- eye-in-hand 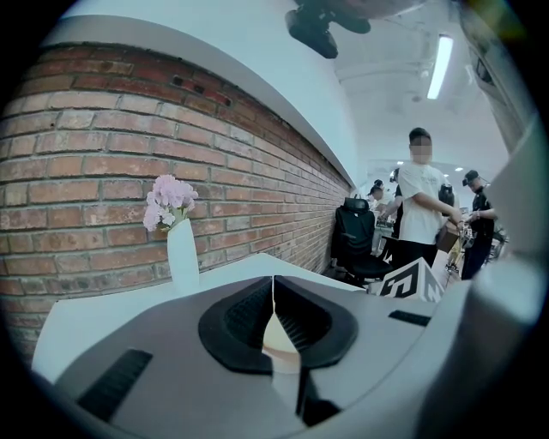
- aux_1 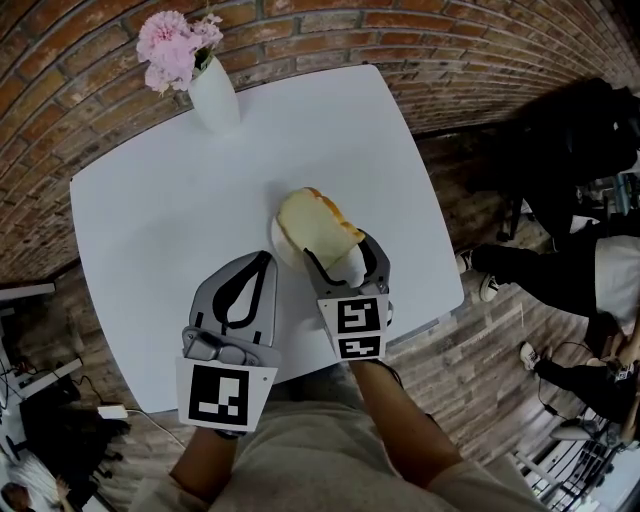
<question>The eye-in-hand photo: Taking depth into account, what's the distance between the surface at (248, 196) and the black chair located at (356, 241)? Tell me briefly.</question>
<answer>Around 4.5 ft.</answer>
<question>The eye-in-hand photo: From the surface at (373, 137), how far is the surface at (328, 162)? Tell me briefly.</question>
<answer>Roughly 7.7 ft.</answer>
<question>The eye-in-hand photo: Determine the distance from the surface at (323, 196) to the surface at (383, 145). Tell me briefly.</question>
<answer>Somewhere around 8.8 ft.</answer>
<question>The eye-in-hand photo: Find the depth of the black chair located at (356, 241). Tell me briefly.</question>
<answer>It's about 4.4 ft away.</answer>
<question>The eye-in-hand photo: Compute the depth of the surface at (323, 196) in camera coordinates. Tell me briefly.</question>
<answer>4.0 ft, roughly.</answer>
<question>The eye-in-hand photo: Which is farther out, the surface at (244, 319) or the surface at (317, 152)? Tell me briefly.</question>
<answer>Probably the surface at (317, 152).</answer>
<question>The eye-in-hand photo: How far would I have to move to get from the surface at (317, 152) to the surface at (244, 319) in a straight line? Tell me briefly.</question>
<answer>approx 3.8 ft</answer>
